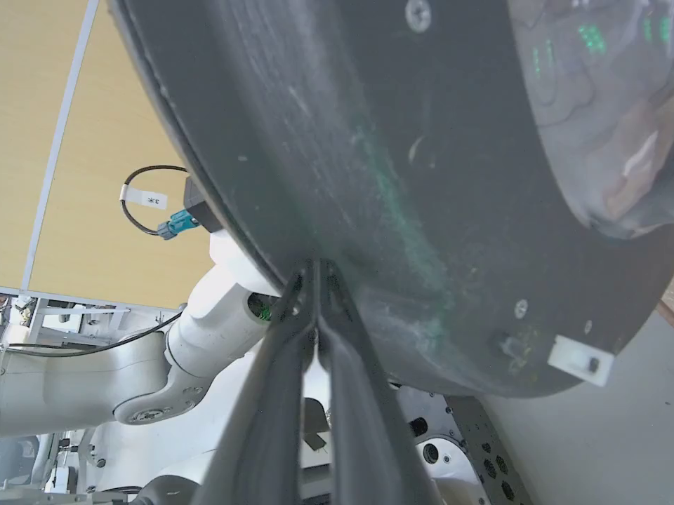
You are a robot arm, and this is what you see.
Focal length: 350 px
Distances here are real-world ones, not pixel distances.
Q: distance between the spot at pixel (71, 70) and the spot at pixel (71, 161)?
Roughly 10.4 inches
In this image, is the spot at pixel (88, 50) over 23 inches away from the camera? Reply YES or NO.
YES
What depth would a depth sensor at the camera report for the spot at pixel (69, 41)?
Roughly 34.6 inches
For this image, determine the depth of the spot at pixel (71, 70).
Roughly 35.9 inches
The spot at pixel (65, 85) is how far from the camera?
Roughly 36.1 inches
How far into the scene is the spot at pixel (62, 164), counting from the camera?
Roughly 36.2 inches
Estimate how far from the lens the spot at pixel (71, 161) is.
Roughly 36.5 inches
What's the distance from my viewpoint to the spot at pixel (65, 59)?
Roughly 35.5 inches
